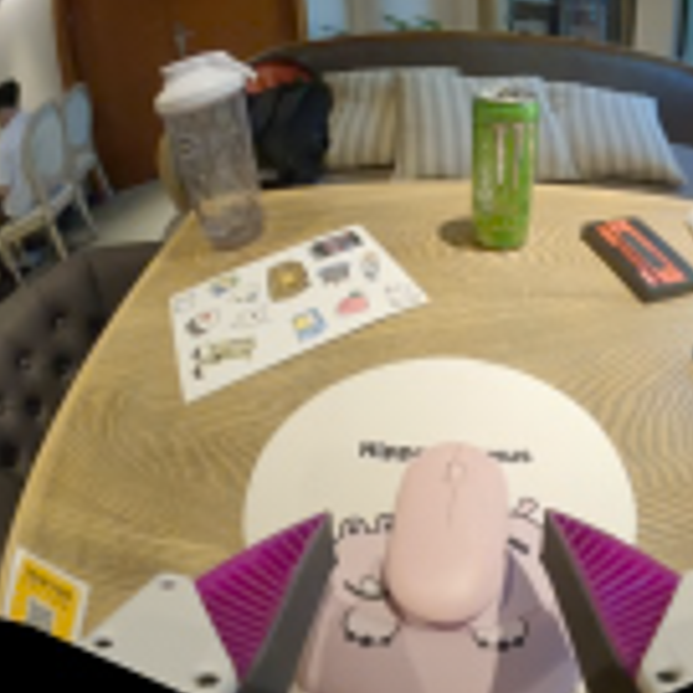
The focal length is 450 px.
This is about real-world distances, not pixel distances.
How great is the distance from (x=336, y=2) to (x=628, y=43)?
1.709 meters

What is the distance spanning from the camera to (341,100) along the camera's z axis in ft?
4.040

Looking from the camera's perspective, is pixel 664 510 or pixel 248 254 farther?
pixel 248 254

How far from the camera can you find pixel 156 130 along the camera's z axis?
2.738 meters

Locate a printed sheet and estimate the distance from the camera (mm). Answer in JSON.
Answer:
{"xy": [295, 300], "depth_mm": 395}

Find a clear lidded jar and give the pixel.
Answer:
(207, 146)

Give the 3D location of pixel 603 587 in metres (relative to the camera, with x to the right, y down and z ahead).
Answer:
(0.063, 0.063, 0.089)

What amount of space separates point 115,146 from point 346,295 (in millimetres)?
3339

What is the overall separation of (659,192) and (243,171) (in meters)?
0.947

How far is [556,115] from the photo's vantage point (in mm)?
993

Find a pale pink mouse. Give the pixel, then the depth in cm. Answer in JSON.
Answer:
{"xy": [449, 536], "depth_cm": 18.3}

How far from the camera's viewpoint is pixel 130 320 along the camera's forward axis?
425 mm

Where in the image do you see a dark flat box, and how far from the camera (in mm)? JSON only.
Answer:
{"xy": [639, 254], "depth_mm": 346}

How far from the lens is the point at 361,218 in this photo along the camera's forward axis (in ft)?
1.594

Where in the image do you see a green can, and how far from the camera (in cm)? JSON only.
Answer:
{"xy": [505, 166], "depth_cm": 34.1}

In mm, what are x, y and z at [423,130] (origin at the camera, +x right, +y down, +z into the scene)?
(172, -534, 1009)

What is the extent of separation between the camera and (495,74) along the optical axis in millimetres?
1142

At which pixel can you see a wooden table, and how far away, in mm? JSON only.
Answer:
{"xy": [469, 315], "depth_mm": 345}

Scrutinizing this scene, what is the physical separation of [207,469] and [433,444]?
15.0cm

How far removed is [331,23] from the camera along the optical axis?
86.45 inches

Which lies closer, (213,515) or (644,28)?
(213,515)

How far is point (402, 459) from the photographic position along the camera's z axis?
0.262m

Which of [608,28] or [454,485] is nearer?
[454,485]
